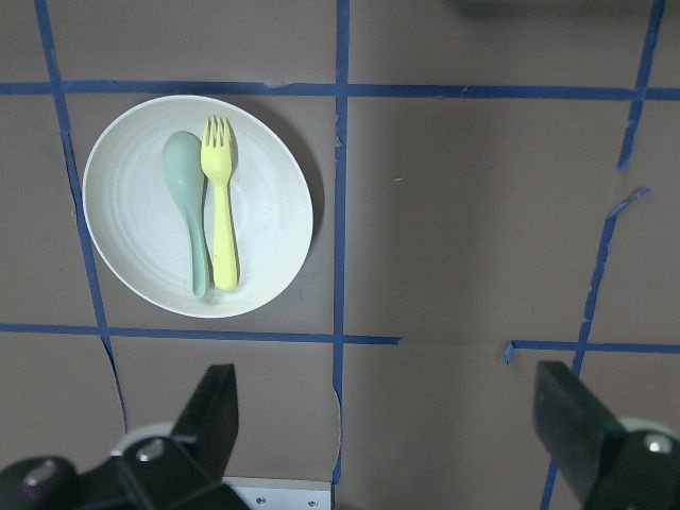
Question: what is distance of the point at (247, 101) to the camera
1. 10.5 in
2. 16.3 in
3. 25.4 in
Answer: 2

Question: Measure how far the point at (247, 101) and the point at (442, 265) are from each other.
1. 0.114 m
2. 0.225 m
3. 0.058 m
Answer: 2

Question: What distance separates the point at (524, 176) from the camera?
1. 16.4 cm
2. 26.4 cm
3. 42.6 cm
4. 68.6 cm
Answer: 3

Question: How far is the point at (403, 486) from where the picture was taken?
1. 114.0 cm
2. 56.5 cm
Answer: 2

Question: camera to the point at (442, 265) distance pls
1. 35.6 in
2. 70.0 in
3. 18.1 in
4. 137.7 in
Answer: 3

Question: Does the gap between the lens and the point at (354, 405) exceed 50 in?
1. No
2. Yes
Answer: 1

